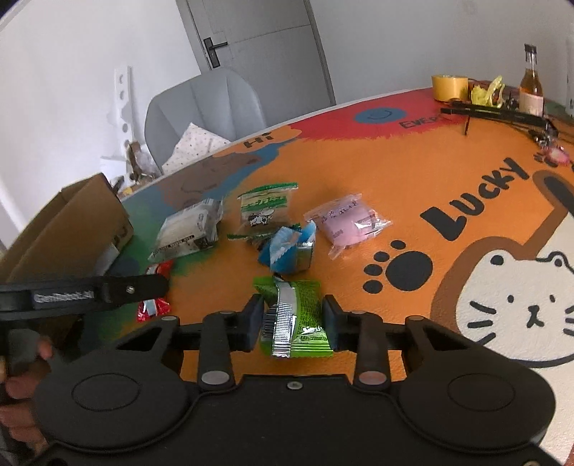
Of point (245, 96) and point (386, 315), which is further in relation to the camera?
point (245, 96)

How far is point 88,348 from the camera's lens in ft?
0.61

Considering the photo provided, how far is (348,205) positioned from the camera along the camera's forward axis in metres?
0.20

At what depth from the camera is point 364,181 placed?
269 millimetres

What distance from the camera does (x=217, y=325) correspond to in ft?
0.28

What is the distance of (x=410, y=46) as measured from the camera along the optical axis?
850mm

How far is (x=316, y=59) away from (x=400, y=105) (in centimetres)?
157.4

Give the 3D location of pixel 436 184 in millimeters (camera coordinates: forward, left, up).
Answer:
(234, -139, 52)

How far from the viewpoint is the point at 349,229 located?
18.8 centimetres

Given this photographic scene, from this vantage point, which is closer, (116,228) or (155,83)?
(116,228)

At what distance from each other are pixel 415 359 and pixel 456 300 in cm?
10.1

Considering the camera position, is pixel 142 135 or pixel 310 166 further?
pixel 142 135

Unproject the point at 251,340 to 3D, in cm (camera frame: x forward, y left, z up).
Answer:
(9.6, 1.6, -3.9)

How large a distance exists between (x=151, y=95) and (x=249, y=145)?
152.7 cm

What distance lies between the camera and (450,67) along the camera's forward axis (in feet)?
2.37

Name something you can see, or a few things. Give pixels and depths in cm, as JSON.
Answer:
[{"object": "green snack packet", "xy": [298, 315], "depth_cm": 12.2}, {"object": "pink packet", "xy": [346, 224], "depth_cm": 19.0}, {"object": "blue packet", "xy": [287, 251], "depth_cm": 17.1}, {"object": "door", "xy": [258, 39], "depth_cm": 144.4}, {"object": "grey chair", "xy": [208, 108], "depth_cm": 93.2}, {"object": "green-and-white cow-print packet", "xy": [267, 210], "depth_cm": 23.0}]

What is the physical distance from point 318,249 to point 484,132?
0.31 meters

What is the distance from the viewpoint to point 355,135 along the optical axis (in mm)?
367
